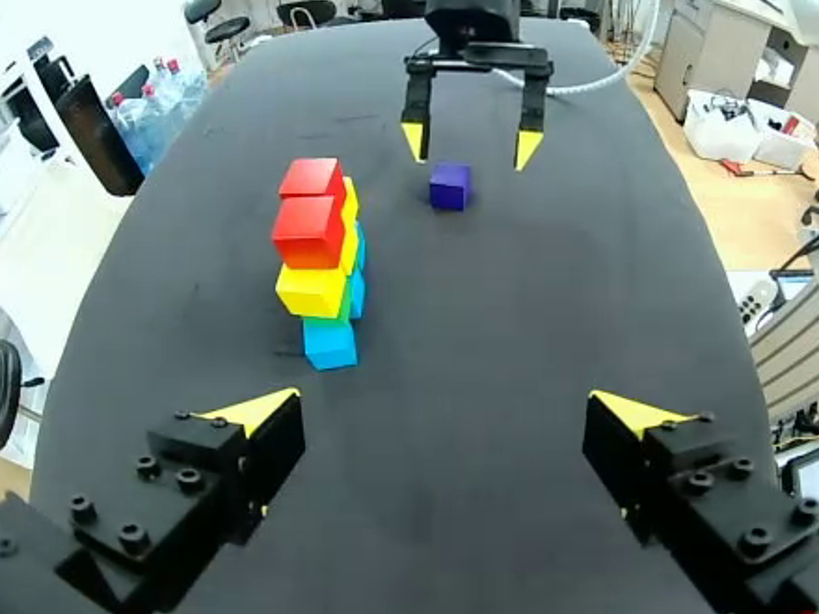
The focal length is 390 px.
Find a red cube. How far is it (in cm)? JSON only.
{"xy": [309, 227], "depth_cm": 19.5}
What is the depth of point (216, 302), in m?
0.306
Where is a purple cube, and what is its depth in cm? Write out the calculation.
Position in the image: (451, 188)
Opposite edges: (451, 162), (451, 209)
Size in pixels = 209 - 162 = 47 px
Physical size: about 4.2 cm
Distance from the camera = focal length * physical size / size in pixels = 390 * 4.2 / 47 = 34.9 cm
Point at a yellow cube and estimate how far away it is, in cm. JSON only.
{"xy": [309, 293], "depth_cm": 20.6}
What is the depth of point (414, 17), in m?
2.217
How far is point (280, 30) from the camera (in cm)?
274.0
